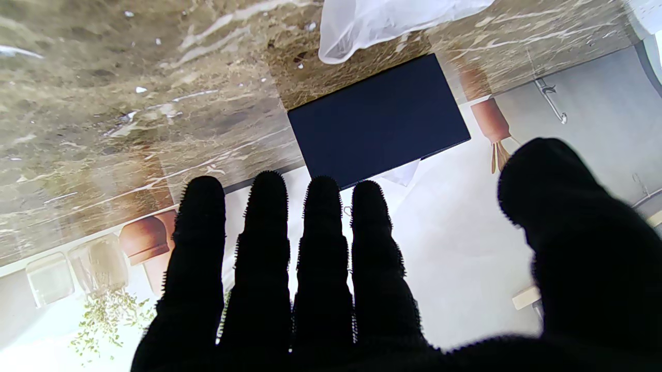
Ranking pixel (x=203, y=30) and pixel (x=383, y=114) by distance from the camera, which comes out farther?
pixel (x=383, y=114)

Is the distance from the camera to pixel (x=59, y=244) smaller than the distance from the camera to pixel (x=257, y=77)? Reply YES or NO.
NO

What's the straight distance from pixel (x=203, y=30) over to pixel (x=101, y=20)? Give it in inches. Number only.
1.3

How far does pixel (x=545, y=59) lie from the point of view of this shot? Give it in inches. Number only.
16.8

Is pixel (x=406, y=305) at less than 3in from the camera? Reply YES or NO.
NO

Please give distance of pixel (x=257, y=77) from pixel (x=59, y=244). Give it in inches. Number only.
17.7

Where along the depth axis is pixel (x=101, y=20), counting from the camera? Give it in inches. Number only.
3.6

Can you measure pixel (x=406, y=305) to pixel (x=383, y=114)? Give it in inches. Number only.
6.4

